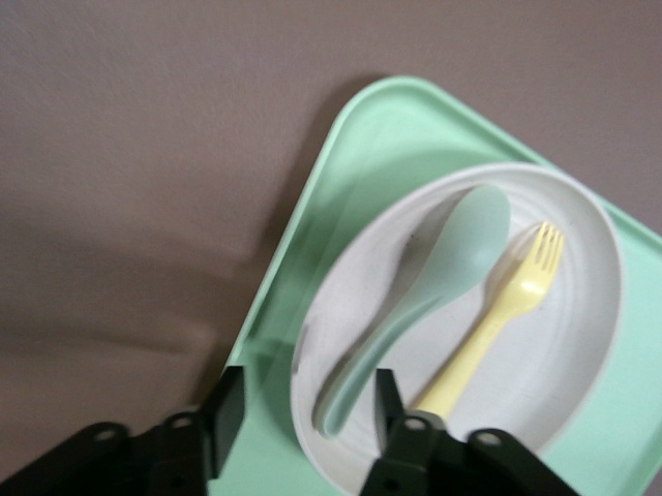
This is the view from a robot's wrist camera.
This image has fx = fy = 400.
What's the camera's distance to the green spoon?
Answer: 0.179 m.
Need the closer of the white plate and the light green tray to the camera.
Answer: The light green tray.
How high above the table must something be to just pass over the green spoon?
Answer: 0.035 m.
